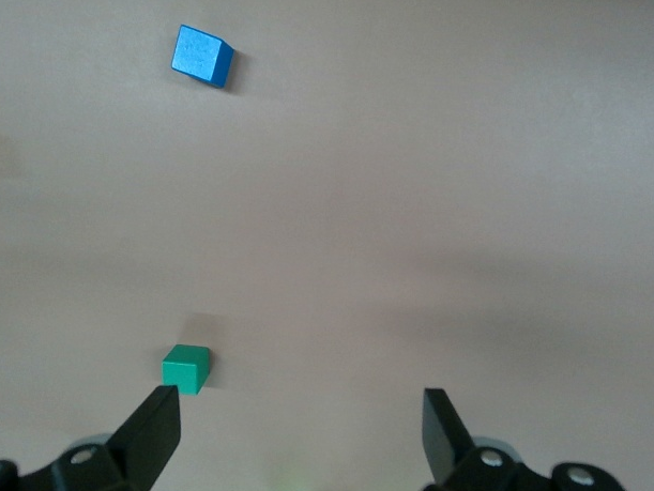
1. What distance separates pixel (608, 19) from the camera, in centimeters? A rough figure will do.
48 centimeters
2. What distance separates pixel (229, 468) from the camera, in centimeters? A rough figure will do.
66 centimeters
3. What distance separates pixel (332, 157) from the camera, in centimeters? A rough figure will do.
53 centimeters
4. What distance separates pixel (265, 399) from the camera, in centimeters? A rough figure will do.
63 centimeters
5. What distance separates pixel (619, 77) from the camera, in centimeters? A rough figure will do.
49 centimeters
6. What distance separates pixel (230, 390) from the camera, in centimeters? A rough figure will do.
63 centimeters
